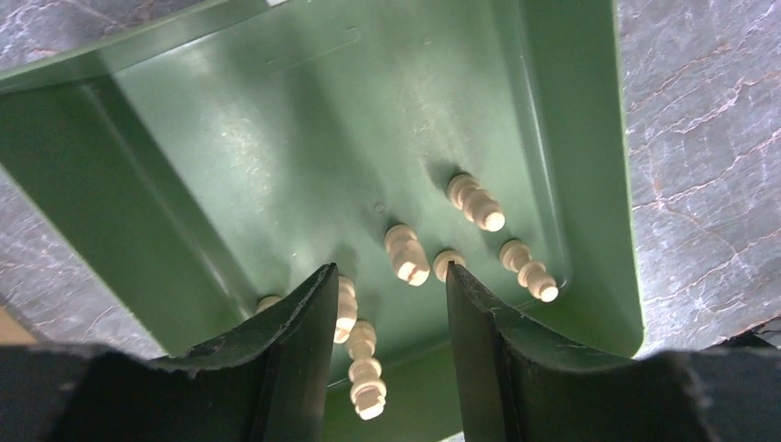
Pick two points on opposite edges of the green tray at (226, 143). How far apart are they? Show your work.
Real span ≈ 20.1 cm
Edge pixels: (50, 220), (629, 220)
Apparent span = 629 - 50 = 579 px
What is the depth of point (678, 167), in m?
0.22
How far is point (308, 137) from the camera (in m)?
0.18
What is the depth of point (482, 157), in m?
0.20
